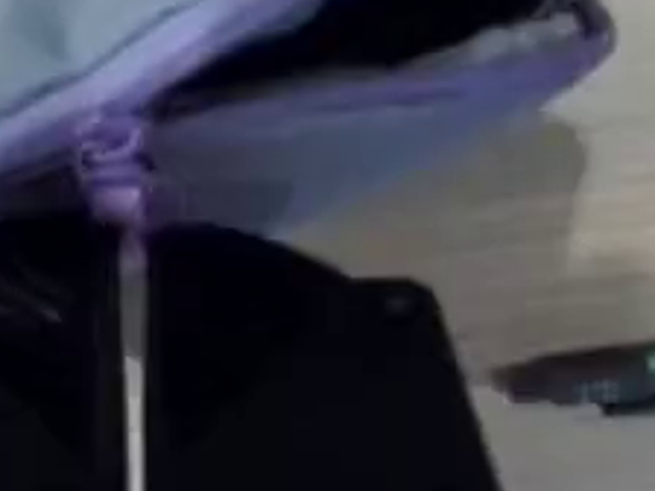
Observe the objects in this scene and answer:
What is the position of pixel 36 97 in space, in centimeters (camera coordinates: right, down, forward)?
(-5.0, -2.6, 18.0)

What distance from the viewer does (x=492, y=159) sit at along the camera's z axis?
267 mm

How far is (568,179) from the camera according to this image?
0.27 metres

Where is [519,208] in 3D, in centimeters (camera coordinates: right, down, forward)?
(4.5, -0.9, 27.0)

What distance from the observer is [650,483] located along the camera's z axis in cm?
29.1

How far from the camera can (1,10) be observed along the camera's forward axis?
191 mm

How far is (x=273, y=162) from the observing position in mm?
197

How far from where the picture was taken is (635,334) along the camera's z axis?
27.9 cm

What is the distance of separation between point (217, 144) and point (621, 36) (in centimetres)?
11.4

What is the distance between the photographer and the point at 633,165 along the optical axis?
267 millimetres

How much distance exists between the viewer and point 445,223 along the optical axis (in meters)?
0.27

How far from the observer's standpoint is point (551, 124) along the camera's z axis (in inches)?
10.42

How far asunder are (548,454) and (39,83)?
16.9 centimetres

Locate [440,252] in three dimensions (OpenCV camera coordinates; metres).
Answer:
(0.026, 0.001, 0.274)
